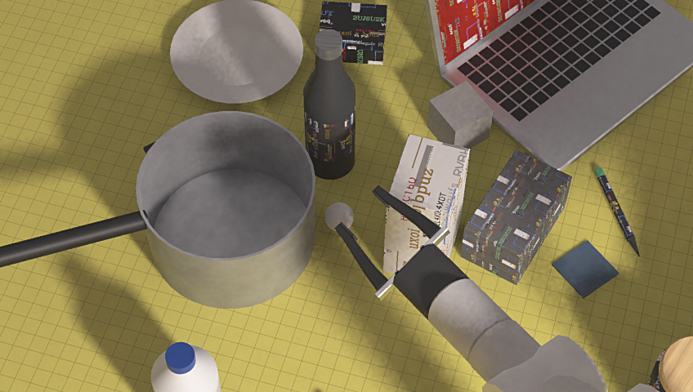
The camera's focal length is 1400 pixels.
### How much distance separates the camera from the laptop at [561, 64]?
Approximately 6 ft.

### how far away is the box at [357, 29] from the camera in this shot
Approximately 6 ft.

### checking depth order, the spot at [554, 24] or the spot at [142, 220] nearer the camera?
The spot at [142, 220].

### In this picture, how far from the camera is the spot at [288, 162]?
Approximately 5 ft.

### Say the depth of the cube at [460, 117].
Approximately 6 ft.

### Camera distance of the pot at [213, 211]?
Approximately 5 ft.

### Has the spot at [543, 192] got more than 10 ft of space between it and the camera? Write 1 for yes and 0 for no.
0

### The spot at [537, 319] is how far from the camera?
Approximately 5 ft.

